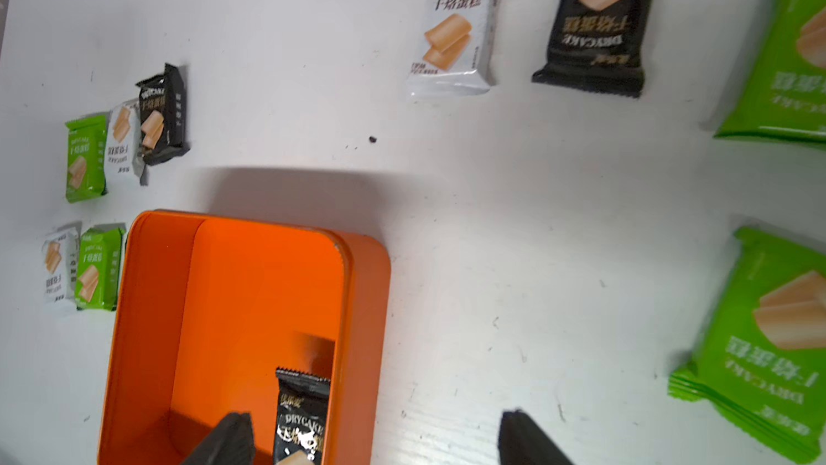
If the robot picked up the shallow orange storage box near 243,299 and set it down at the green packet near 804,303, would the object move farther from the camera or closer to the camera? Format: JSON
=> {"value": "closer"}
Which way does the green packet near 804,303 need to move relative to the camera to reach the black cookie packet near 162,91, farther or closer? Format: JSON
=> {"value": "farther"}
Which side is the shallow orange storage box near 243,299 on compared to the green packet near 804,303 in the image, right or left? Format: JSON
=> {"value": "left"}
